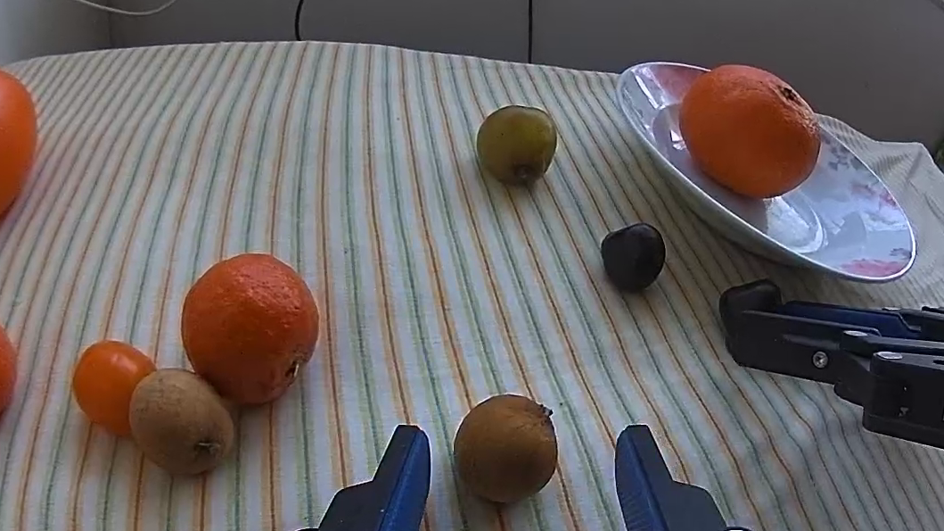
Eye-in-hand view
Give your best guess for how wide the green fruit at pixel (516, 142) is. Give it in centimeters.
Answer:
Approximately 3.2 centimeters.
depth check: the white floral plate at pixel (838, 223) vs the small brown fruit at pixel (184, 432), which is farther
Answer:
The white floral plate.
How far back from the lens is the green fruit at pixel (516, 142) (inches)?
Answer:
Approximately 8.3 inches.
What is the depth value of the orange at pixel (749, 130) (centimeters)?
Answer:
Approximately 22.5 centimeters.
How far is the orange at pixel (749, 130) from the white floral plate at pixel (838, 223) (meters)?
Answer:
Approximately 0.089 meters.
